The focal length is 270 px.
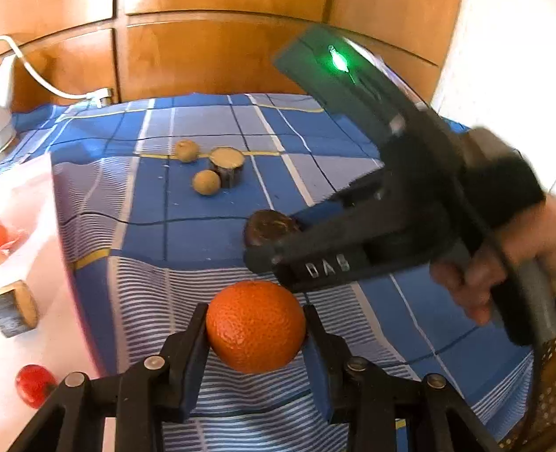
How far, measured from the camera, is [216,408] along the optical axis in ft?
0.372

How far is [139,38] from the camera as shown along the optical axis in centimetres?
34.3

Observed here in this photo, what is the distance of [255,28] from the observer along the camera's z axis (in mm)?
400

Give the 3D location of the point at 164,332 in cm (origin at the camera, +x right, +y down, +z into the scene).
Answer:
(-6.1, 5.8, 13.1)

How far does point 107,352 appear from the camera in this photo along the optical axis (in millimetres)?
123

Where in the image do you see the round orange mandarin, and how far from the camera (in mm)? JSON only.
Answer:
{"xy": [254, 327], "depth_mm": 92}

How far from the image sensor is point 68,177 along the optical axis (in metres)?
0.221

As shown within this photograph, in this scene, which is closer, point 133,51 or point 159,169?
point 159,169

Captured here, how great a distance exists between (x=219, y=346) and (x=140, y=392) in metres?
0.039

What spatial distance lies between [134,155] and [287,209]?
181mm

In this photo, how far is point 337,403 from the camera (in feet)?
0.202

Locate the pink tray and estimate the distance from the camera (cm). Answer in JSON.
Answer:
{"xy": [47, 268], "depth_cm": 14.5}

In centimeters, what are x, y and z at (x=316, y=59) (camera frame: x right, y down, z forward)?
(1.5, -6.0, 8.5)

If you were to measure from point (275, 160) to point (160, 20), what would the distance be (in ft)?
1.116

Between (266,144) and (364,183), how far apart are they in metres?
0.186

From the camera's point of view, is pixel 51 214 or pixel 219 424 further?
pixel 51 214

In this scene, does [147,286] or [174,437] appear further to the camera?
[147,286]

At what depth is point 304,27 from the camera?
16.58 inches

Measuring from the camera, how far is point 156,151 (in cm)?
28.3
